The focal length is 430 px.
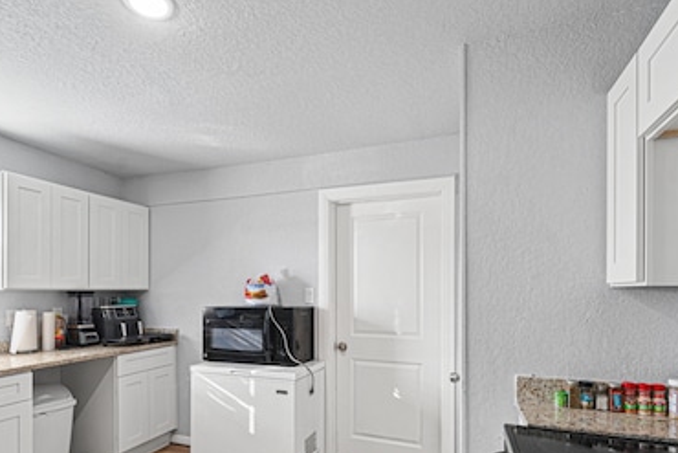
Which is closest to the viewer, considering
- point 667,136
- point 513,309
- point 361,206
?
point 667,136

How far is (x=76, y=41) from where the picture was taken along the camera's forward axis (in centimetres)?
196

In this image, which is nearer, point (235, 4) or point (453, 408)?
point (235, 4)

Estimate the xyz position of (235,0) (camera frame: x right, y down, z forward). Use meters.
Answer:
(-0.39, -0.82, 1.73)

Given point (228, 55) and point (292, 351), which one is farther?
point (292, 351)

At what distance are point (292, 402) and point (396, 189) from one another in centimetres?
163

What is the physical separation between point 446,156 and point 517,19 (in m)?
1.32

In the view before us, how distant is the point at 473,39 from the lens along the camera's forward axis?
198 centimetres

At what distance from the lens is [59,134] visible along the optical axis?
304cm

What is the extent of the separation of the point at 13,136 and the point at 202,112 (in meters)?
1.52

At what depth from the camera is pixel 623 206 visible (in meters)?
1.48

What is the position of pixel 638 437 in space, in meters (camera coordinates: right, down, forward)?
(0.89, 0.63, 1.24)

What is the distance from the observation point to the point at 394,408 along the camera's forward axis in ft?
9.96

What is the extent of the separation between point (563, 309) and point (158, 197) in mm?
3450

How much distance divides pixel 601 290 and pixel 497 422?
658 millimetres

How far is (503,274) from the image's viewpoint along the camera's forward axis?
178 centimetres

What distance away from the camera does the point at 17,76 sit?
224cm

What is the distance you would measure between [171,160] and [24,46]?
162 centimetres

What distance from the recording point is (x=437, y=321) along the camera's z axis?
9.86ft

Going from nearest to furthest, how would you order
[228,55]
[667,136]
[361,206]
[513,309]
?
[667,136] < [513,309] < [228,55] < [361,206]

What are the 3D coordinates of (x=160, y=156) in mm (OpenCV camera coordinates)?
(-1440, -526, 3505)

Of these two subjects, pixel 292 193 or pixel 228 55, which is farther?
pixel 292 193

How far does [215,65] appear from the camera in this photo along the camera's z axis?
2187 millimetres
